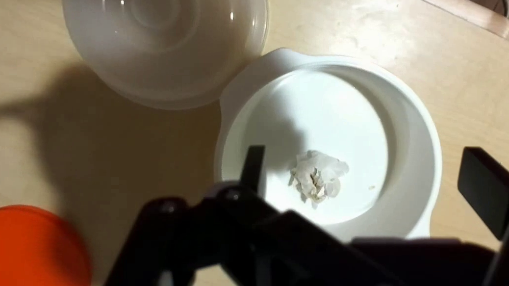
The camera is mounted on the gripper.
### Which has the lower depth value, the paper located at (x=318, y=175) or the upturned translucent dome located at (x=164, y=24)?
the upturned translucent dome

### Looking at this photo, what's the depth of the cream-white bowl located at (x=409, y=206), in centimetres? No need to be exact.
37 cm

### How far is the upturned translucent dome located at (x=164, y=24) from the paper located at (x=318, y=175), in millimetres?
225 mm

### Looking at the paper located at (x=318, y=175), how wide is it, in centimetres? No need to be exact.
6 cm

